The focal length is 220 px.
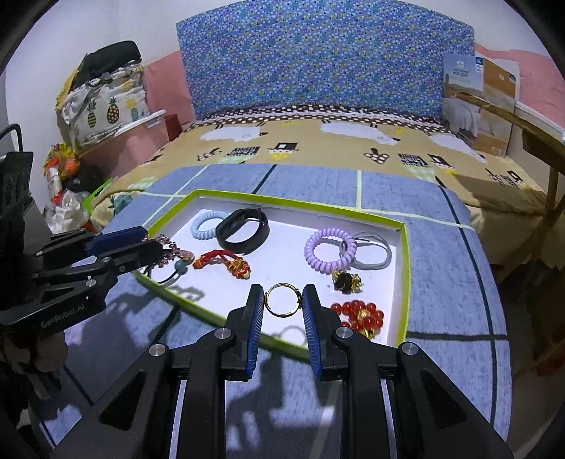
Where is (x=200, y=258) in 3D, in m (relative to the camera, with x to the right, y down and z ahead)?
(-0.088, 0.023, 0.224)

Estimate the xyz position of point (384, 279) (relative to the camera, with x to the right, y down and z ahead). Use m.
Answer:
(0.100, 0.041, 0.191)

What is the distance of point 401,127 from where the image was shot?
0.872 meters

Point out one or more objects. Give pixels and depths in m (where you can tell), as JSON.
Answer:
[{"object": "light blue coil tie", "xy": [208, 224]}, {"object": "red knot charm", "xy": [226, 260], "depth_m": 0.216}, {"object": "gold ring", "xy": [283, 299]}, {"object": "black band", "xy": [244, 230]}, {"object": "purple coil tie", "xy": [330, 252]}, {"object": "pink rhinestone bracelet", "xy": [166, 246]}]

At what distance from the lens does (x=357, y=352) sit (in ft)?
0.219

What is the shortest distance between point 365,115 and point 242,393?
1.276m

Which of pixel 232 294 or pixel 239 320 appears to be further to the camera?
pixel 232 294

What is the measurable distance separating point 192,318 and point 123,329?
0.086 meters

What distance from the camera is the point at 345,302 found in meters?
0.169

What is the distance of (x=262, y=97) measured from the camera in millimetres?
1167

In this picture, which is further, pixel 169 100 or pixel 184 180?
pixel 169 100

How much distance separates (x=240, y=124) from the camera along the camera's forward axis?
1.011m

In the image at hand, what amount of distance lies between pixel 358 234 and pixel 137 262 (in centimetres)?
21.2

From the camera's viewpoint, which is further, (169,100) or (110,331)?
(169,100)

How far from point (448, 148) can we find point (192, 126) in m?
1.401

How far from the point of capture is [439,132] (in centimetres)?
84.4

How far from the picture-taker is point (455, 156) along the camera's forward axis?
0.604 meters

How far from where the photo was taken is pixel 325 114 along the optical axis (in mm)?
1046
